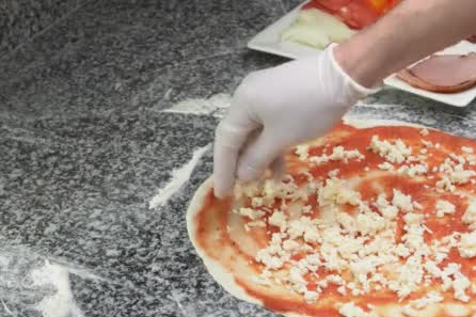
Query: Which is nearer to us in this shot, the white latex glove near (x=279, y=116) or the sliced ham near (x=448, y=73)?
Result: the white latex glove
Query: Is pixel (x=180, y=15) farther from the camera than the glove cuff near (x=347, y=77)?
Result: yes
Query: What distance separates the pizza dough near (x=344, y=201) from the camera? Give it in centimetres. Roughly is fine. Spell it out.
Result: one hundred eleven centimetres
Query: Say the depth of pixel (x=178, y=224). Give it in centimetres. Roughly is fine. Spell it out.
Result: one hundred ten centimetres
